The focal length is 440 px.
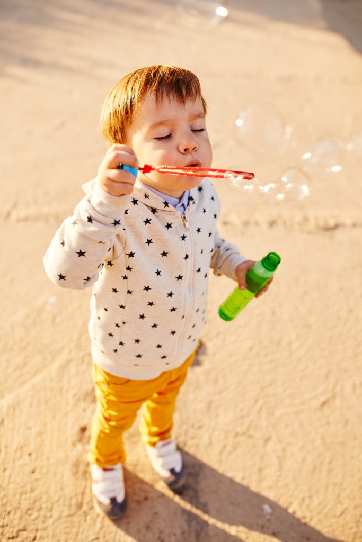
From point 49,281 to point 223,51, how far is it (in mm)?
2548

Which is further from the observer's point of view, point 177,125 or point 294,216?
point 294,216

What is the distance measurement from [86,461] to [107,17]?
3629 millimetres

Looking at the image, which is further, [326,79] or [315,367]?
[326,79]

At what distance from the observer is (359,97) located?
321cm

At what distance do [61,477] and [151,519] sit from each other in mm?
326

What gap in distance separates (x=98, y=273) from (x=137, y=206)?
6.6 inches

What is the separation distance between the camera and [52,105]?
2.89 metres

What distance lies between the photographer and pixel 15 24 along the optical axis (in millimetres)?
3578

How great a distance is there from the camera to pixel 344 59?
11.8 ft

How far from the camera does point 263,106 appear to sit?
206 cm

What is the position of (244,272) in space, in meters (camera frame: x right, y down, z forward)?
(0.18, 0.01, 1.23)

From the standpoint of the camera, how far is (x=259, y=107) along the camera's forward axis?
2059 mm

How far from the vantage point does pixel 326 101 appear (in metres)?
3.15

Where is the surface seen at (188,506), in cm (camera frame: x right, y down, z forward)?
(2, 78, 146)

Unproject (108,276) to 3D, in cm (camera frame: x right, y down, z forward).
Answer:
(-17, 1, 102)

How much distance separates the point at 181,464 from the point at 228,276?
68 cm

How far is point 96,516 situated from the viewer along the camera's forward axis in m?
1.41

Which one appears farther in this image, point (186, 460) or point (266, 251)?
point (266, 251)

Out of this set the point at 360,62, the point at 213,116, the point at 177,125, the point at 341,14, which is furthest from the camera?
the point at 341,14

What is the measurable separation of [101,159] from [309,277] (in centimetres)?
134

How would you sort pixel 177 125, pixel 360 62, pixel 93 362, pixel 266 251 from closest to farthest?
pixel 177 125, pixel 93 362, pixel 266 251, pixel 360 62

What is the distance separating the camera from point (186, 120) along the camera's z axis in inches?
37.3
